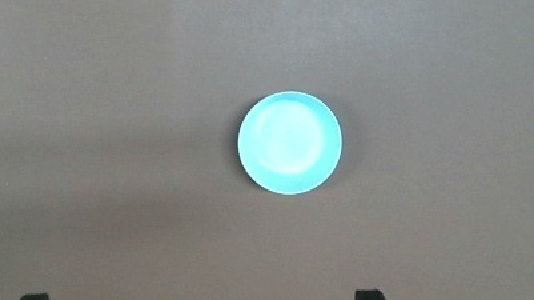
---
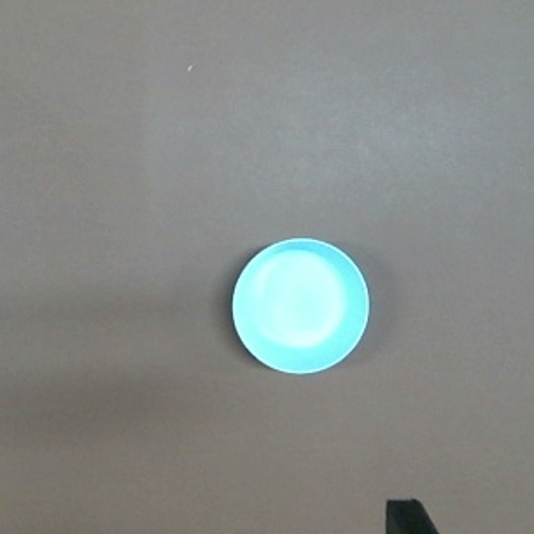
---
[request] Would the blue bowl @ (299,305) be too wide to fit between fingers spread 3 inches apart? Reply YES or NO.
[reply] YES
